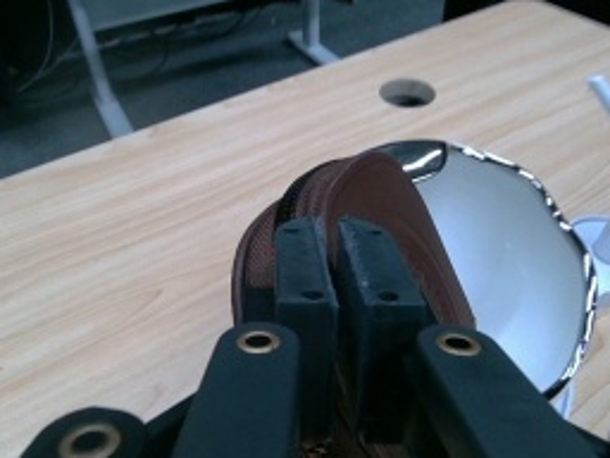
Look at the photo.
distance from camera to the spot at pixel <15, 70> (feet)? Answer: Roughly 5.5ft from the viewpoint.
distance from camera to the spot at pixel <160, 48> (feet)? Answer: Roughly 6.5ft from the viewpoint.
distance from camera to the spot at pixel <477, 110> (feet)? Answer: Roughly 1.5ft from the viewpoint.
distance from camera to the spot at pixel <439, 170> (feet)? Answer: Roughly 0.7ft from the viewpoint.
